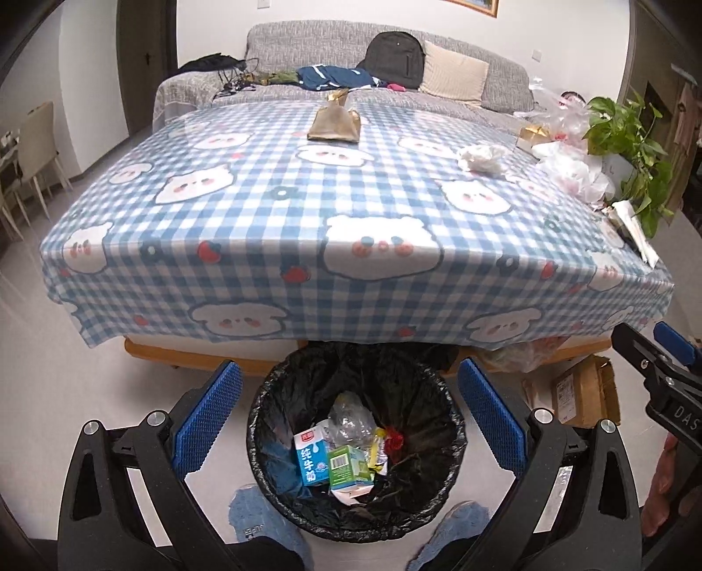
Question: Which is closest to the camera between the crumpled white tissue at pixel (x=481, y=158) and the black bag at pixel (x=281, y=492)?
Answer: the black bag

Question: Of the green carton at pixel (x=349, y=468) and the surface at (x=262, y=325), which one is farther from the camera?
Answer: the green carton at pixel (x=349, y=468)

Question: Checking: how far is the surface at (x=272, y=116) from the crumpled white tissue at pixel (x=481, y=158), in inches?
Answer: 16.3 in

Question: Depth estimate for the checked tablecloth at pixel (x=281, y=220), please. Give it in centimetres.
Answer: 22.5 cm

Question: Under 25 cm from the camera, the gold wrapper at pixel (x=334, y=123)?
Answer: no

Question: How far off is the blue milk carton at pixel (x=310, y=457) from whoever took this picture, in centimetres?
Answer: 41.6 cm

